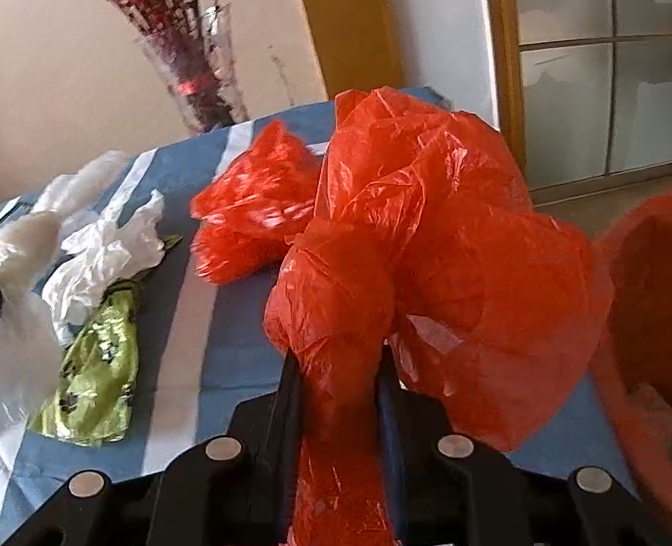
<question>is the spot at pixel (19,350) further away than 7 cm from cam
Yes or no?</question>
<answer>Yes</answer>
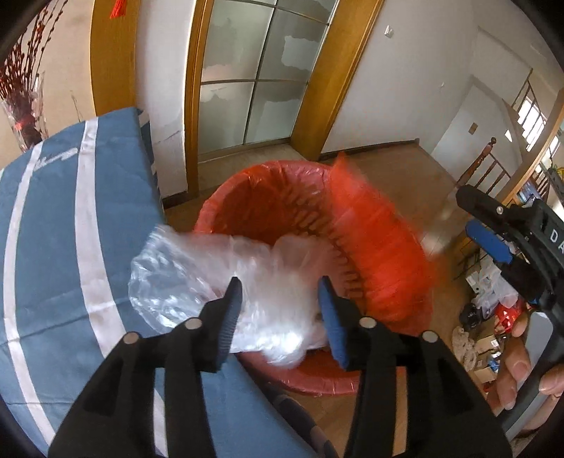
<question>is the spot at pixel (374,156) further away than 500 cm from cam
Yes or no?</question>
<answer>No</answer>
